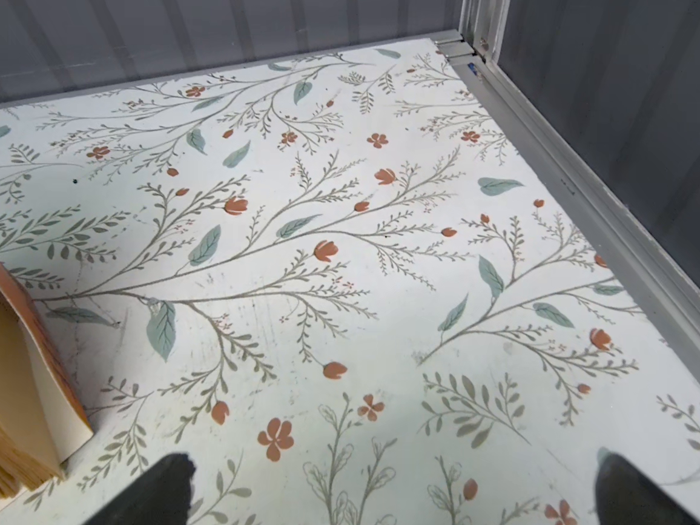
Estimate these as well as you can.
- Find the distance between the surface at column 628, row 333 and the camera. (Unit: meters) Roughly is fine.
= 0.21
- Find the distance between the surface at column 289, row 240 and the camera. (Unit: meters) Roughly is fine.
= 0.27
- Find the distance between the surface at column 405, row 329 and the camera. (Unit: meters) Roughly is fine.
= 0.23
